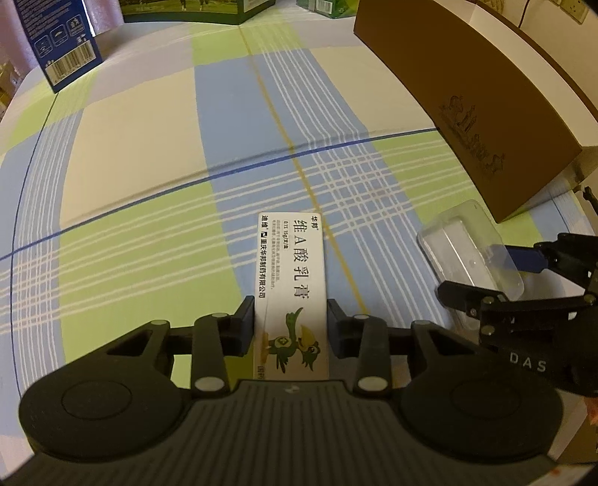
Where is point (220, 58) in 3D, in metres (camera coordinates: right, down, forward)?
(-0.088, -0.217, 0.281)

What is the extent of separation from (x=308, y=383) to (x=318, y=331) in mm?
77

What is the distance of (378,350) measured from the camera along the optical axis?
0.250ft

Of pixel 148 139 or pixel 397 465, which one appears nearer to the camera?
pixel 397 465

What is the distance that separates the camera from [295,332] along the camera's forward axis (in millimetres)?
136

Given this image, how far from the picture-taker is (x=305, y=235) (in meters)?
0.160

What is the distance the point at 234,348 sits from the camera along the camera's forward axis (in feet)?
0.344

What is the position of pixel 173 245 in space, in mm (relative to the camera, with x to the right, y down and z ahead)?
(-83, 5, 184)

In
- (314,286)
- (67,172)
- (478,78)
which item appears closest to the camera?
(314,286)

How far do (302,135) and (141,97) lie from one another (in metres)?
0.189

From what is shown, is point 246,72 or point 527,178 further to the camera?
point 246,72

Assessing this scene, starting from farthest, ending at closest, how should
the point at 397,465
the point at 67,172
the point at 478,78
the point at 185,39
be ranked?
the point at 185,39
the point at 67,172
the point at 478,78
the point at 397,465

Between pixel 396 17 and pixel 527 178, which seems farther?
pixel 396 17

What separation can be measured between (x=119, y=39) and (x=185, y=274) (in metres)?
0.454

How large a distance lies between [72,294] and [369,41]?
1.453 ft

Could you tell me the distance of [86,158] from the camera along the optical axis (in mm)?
212

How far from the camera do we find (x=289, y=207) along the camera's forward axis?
0.203 metres

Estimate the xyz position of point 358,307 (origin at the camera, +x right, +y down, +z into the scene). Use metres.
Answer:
(0.043, 0.046, 0.175)

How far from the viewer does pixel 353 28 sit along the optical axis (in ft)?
1.132

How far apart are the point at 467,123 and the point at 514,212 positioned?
3.70 inches

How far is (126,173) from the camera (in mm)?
207

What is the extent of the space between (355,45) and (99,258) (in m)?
0.395

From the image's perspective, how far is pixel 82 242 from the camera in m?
0.179
